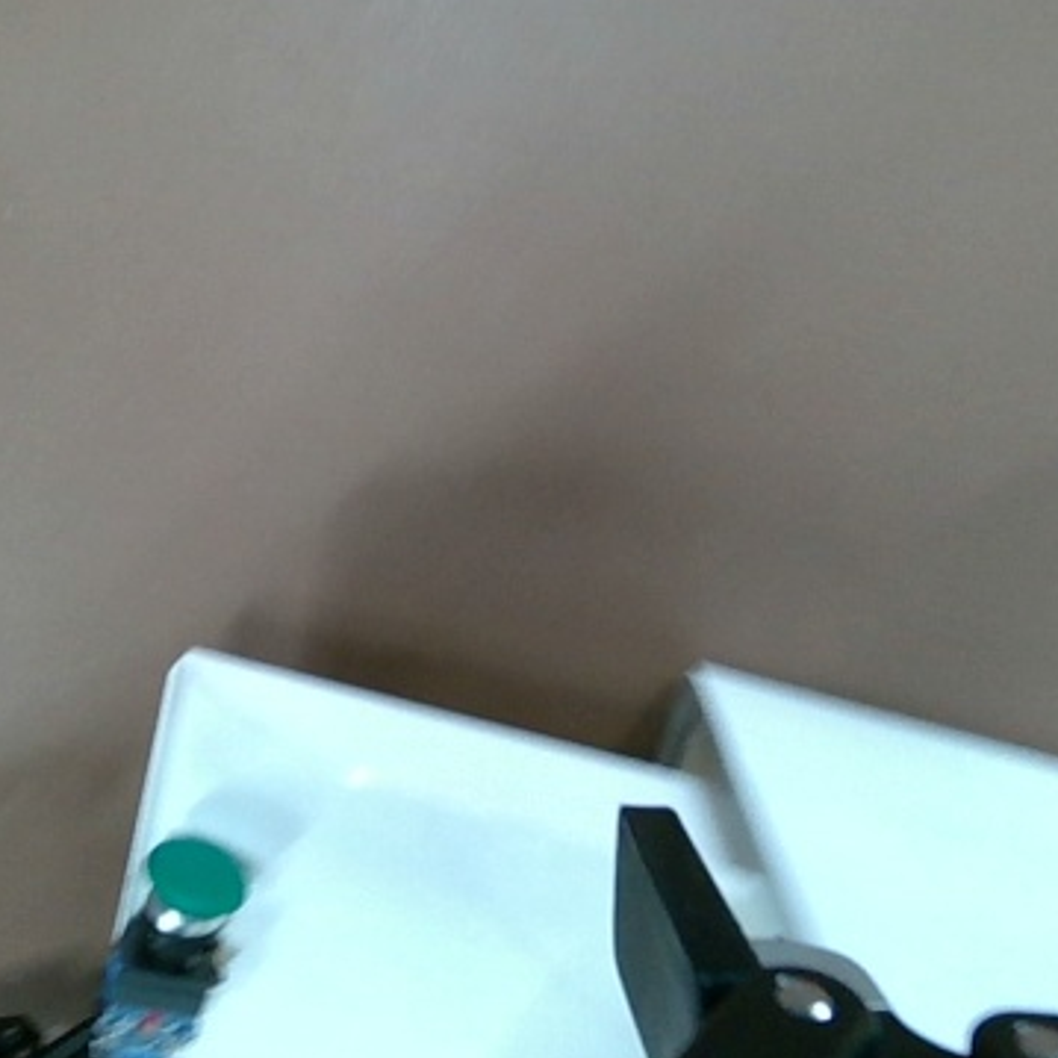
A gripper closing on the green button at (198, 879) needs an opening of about 3.2 centimetres.
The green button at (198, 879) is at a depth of 39.7 centimetres.
